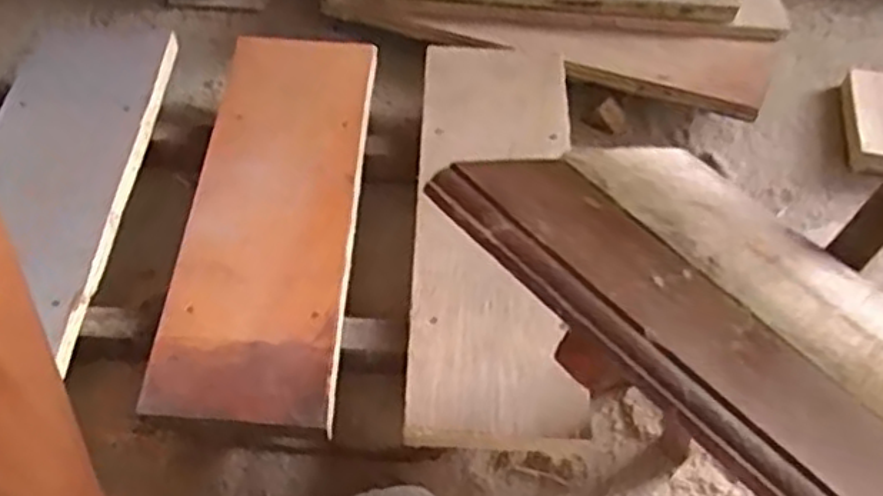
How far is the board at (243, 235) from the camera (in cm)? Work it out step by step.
Opposite edges: (280, 38), (233, 422)
Physical size ≈ 27.1 cm
Size in pixels = √((280 − 233)² + (422 − 38)²) = 387 px
Focal length ≈ 830 px
Distance from the camera = focal length × physical size / size in pixels = 830 × 27.1 / 387 = 58.1 cm
